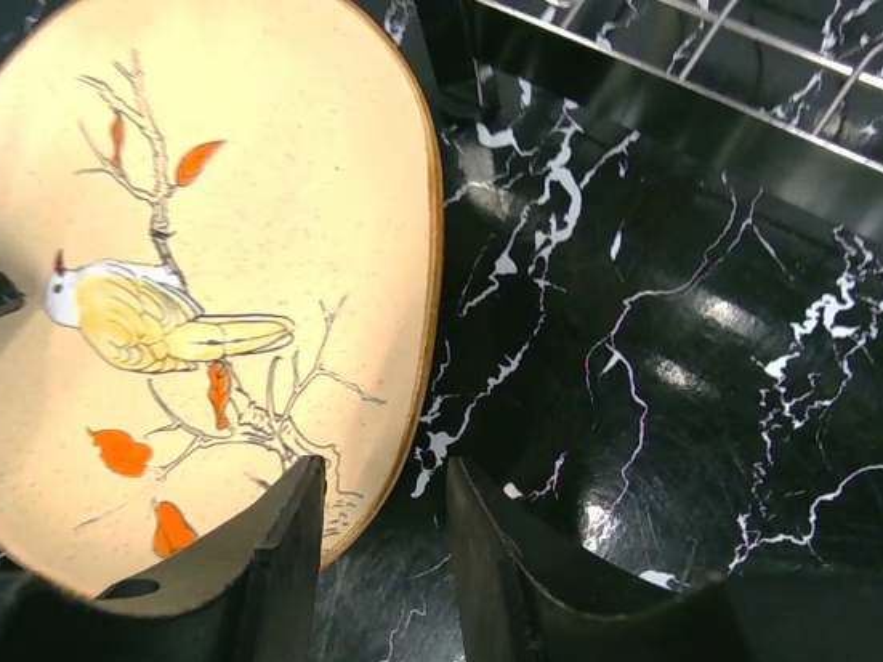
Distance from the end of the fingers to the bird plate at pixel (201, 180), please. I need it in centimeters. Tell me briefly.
Roughly 12.2 cm.

